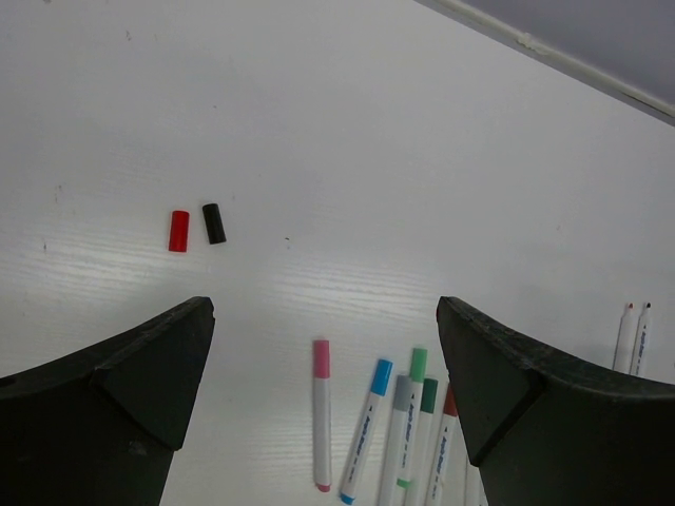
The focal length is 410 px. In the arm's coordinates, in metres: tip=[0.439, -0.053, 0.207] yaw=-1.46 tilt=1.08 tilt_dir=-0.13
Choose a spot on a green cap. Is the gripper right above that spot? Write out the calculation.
Green cap: at (427, 406)
Spot straight below the gripper: (238, 311)
Offset right in the picture ~ 0.174 m
Offset up in the picture ~ -0.088 m
Picture right, in the arm's axes = (cos(yaw), sin(yaw)) = (cos(-1.46), sin(-1.46)) = (0.111, -0.994)
Picture up, in the arm's axes = (-sin(yaw), cos(yaw)) = (0.994, 0.111)
Move = offset right * picture right + offset up * picture up = 0.174 * (0.111, -0.994) + (-0.088) * (0.994, 0.111) = (-0.068, -0.183) m
Goal = tip + move = (0.439, -0.053) + (-0.068, -0.183) = (0.371, -0.236) m
Distance to move = sqrt((-0.068)**2 + (-0.183)**2) = 0.195 m
Lined up (within 0.02 m)? 0.195 >= 0.02, so no
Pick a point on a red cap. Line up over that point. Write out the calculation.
Red cap: at (322, 348)
Spot straight below the gripper: (238, 311)
Offset right in the picture ~ 0.070 m
Offset up in the picture ~ -0.031 m
Picture right, in the arm's axes = (cos(yaw), sin(yaw)) = (cos(-1.46), sin(-1.46)) = (0.111, -0.994)
Picture up, in the arm's axes = (-sin(yaw), cos(yaw)) = (0.994, 0.111)
Move = offset right * picture right + offset up * picture up = 0.070 * (0.111, -0.994) + (-0.031) * (0.994, 0.111) = (-0.023, -0.073) m
Goal = tip + move = (0.439, -0.053) + (-0.023, -0.073) = (0.416, -0.126) m
Distance to move = sqrt((-0.023)**2 + (-0.073)**2) = 0.077 m
Lined up before the move (within 0.02 m)? 0.077 >= 0.02, so no
